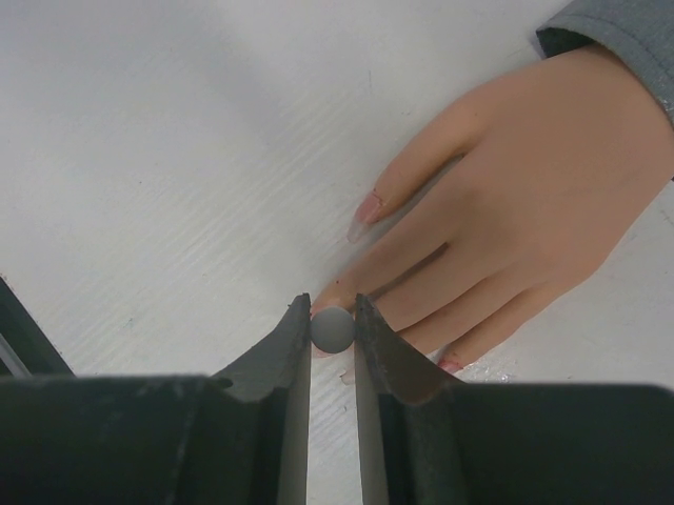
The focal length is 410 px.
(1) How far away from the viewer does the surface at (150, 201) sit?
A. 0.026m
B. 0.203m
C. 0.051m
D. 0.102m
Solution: B. 0.203m
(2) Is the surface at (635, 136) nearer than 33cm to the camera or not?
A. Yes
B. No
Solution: A. Yes
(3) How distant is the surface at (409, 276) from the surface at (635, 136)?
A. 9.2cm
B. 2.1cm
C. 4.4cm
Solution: A. 9.2cm
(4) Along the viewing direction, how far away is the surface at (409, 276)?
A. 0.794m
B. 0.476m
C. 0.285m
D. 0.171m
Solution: D. 0.171m
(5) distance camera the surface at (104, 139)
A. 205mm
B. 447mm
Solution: A. 205mm
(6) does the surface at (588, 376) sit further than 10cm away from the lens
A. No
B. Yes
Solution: B. Yes
